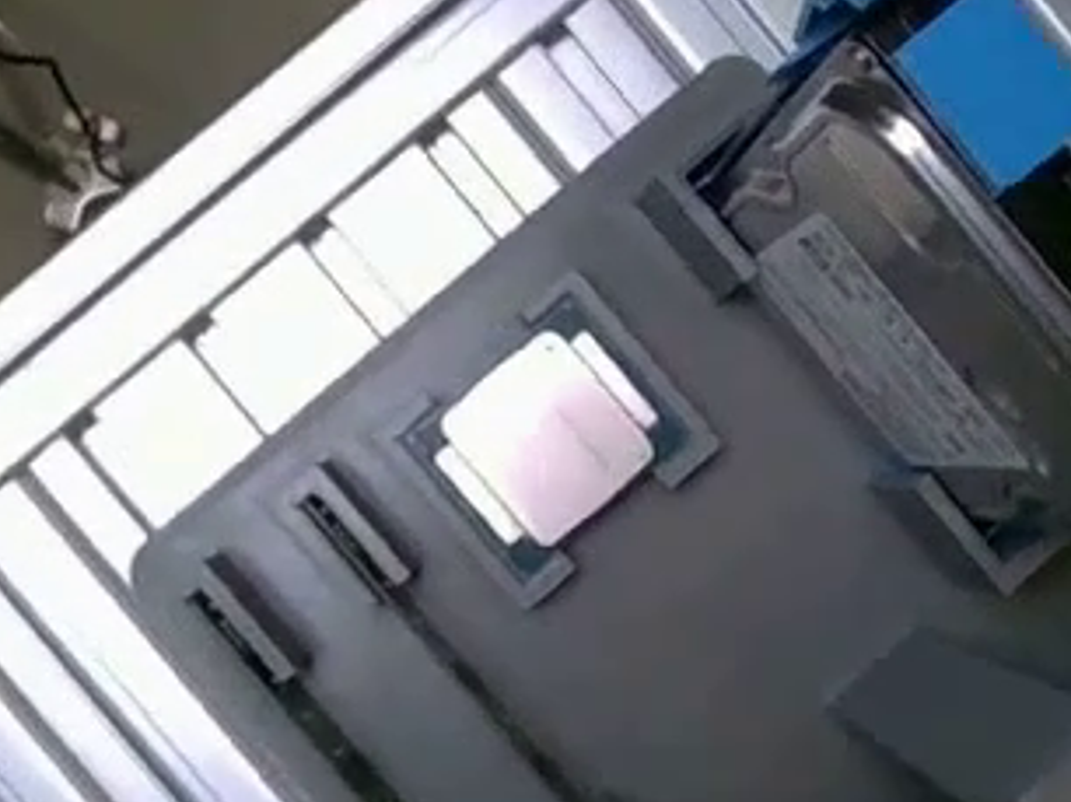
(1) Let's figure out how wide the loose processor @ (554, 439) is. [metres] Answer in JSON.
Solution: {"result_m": 0.044}
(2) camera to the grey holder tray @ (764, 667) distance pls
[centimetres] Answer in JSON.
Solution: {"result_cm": 35.0}
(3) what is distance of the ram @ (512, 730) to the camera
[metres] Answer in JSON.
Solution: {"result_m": 0.349}
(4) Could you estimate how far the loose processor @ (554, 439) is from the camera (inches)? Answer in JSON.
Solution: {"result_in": 13.2}
